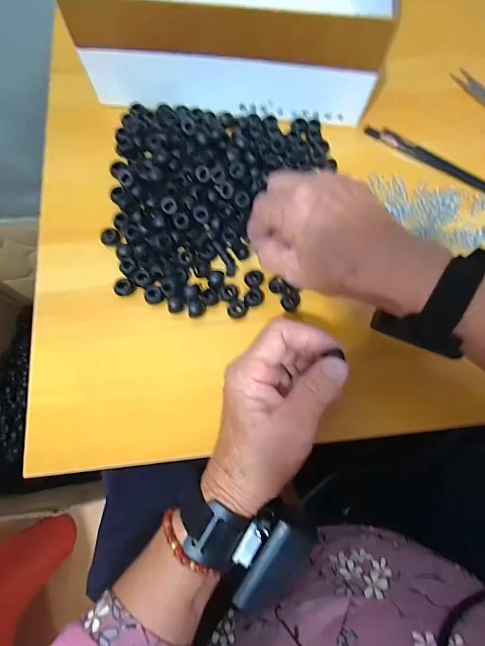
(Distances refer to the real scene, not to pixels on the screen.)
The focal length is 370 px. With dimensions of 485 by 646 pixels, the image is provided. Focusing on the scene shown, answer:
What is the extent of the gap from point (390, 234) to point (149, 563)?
0.878ft

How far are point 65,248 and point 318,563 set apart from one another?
36.8cm

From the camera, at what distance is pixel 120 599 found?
22.8 cm

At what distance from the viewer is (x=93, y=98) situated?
15.58 inches

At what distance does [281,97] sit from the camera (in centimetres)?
38.4

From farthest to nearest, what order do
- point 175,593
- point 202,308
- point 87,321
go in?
point 87,321 → point 202,308 → point 175,593

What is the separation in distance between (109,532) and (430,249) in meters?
0.364

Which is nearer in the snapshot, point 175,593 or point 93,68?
point 175,593

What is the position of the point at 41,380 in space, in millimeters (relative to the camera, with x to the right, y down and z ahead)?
(-175, 50, 318)

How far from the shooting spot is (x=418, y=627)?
236mm

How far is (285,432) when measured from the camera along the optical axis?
0.231 m

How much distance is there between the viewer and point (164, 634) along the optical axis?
0.219m

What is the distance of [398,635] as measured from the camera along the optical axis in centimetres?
22.9

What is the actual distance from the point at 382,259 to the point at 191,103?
29.0 cm

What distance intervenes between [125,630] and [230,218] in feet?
1.037

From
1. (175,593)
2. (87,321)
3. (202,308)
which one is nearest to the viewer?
(175,593)

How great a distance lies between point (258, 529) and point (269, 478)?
46 millimetres

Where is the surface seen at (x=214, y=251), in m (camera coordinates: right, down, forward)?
(-0.026, -0.067, 0.346)

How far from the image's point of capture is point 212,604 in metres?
0.303

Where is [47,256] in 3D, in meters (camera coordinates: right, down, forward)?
(-0.185, -0.063, 0.349)

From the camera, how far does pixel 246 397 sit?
0.242 m

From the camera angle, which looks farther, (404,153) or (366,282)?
(404,153)

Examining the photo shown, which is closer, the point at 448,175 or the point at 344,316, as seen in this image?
the point at 344,316
